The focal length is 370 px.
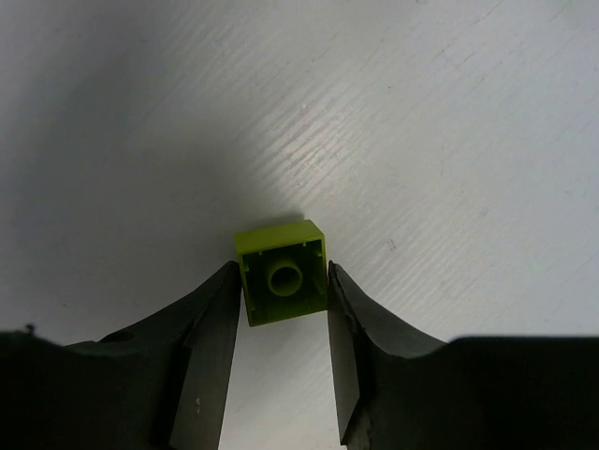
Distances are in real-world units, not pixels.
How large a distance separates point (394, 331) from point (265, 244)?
0.06 m

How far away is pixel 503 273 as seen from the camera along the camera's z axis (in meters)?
0.19

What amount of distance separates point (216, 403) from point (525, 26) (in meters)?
0.18

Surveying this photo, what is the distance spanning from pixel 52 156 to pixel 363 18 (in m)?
0.12

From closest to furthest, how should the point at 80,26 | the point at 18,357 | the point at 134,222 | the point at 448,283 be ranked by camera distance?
the point at 18,357
the point at 80,26
the point at 134,222
the point at 448,283

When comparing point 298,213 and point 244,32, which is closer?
point 244,32

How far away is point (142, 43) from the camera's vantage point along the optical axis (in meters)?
0.12

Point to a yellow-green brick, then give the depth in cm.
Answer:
[281, 272], 14.0 cm

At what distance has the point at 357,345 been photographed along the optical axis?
2.87 inches

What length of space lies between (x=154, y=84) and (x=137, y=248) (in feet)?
0.20

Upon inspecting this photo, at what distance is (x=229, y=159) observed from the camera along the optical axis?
139 mm

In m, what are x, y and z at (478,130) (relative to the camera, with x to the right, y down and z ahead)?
(0.078, -0.044, 0.159)

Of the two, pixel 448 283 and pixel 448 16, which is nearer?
pixel 448 16

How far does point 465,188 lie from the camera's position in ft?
0.55

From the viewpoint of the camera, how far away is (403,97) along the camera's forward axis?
0.15m

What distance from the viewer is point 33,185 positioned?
0.415 feet

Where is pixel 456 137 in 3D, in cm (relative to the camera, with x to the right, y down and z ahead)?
(6.8, -4.0, 15.8)

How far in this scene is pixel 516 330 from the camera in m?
0.20
